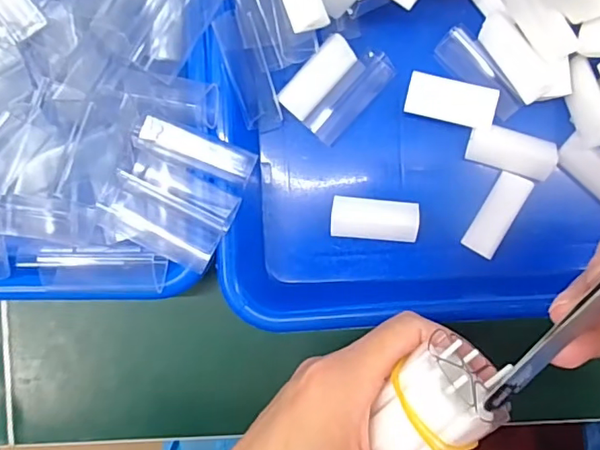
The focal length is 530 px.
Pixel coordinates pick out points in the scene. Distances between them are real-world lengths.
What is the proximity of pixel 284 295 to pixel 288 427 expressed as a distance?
9.1 cm

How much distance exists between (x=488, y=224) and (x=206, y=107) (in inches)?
6.02

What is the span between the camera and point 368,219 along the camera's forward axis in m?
0.274

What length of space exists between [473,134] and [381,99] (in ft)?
0.171

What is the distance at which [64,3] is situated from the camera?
0.803 ft

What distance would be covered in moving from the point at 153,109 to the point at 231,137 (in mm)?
38

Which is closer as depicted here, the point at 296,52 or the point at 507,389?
the point at 507,389

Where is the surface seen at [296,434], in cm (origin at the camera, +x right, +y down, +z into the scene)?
(-0.1, 7.7, 19.7)

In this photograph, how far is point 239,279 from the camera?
270 mm

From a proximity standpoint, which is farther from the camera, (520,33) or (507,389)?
(520,33)

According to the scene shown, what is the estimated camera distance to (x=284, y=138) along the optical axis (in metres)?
0.284

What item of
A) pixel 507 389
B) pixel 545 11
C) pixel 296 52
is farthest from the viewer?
pixel 296 52

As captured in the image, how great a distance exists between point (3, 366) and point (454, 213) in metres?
0.257

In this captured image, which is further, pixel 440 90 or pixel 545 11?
pixel 440 90

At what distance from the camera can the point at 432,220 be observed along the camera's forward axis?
0.277 meters

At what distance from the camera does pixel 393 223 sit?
27.3 centimetres

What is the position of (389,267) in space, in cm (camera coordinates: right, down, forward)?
(4.9, 2.3, 28.3)

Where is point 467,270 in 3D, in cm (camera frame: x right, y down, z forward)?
(9.0, 2.4, 27.3)

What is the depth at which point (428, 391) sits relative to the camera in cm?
19.4

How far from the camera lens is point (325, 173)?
282mm

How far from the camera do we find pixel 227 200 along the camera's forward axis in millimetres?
267

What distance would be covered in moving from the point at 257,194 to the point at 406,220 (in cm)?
8.0

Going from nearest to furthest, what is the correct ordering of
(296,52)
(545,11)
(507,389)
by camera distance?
(507,389) < (545,11) < (296,52)
